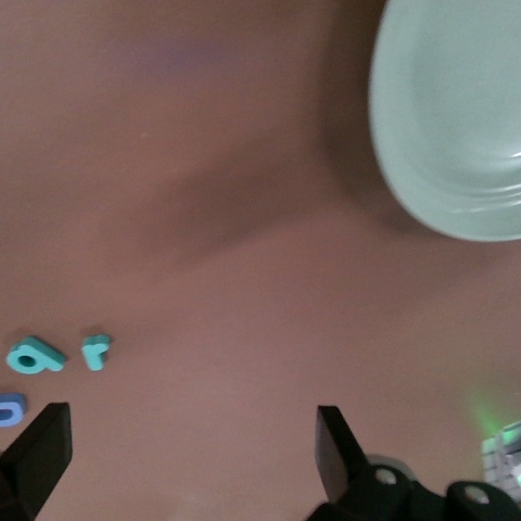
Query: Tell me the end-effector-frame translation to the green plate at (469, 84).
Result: The move is 5.2 inches to the right, 5.6 inches up and 2.2 inches forward.
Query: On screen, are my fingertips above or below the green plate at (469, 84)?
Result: In the picture, the fingertips are below the green plate at (469, 84).
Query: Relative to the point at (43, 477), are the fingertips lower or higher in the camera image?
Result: The fingertips are higher in the camera image.
